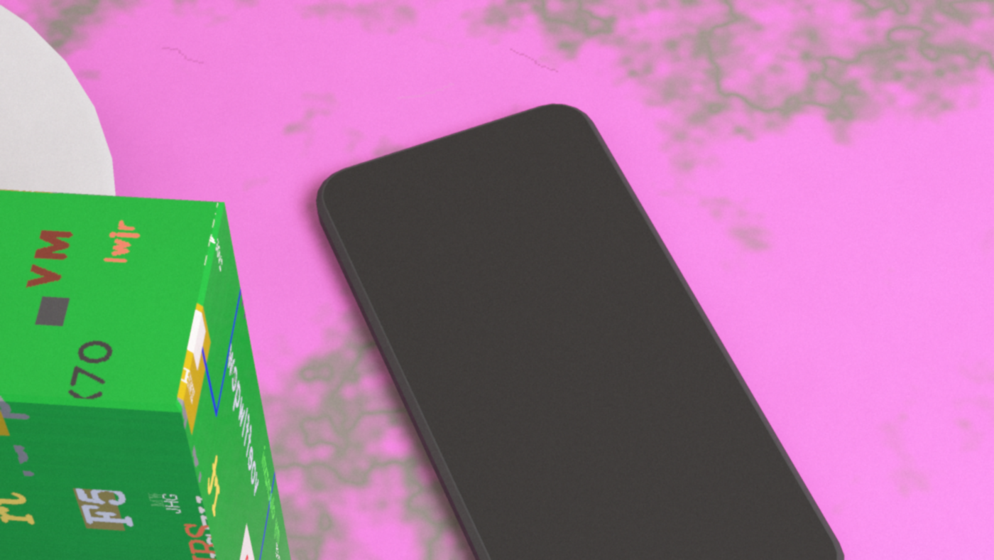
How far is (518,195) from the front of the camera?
1.747 ft

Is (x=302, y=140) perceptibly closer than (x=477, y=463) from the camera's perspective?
No

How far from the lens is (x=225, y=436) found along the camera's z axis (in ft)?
1.115

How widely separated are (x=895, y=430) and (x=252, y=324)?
0.519 ft

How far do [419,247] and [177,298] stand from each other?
0.210 meters

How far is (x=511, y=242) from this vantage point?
1.717ft

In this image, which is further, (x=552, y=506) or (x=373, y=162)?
(x=373, y=162)

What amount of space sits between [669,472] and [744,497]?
0.018m

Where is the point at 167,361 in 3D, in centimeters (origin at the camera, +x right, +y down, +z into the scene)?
(-4.8, 1.2, 30.9)

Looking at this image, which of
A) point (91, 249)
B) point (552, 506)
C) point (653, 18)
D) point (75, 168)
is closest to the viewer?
point (91, 249)

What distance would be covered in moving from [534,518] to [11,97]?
18.2 cm

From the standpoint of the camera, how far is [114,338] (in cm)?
31.1

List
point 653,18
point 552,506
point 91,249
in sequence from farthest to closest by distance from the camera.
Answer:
point 653,18 → point 552,506 → point 91,249

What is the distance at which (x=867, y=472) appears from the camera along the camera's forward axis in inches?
19.34

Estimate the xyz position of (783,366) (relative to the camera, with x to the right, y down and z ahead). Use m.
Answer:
(0.069, 0.021, 0.510)

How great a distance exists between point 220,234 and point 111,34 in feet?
0.880

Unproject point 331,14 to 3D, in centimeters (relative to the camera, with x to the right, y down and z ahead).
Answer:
(-4.6, -7.3, 58.3)

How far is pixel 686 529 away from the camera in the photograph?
1.553 feet

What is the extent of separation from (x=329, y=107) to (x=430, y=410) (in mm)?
107

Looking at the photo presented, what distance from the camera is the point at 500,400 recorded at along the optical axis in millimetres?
495

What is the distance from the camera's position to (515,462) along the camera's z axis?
485mm

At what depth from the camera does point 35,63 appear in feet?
1.799
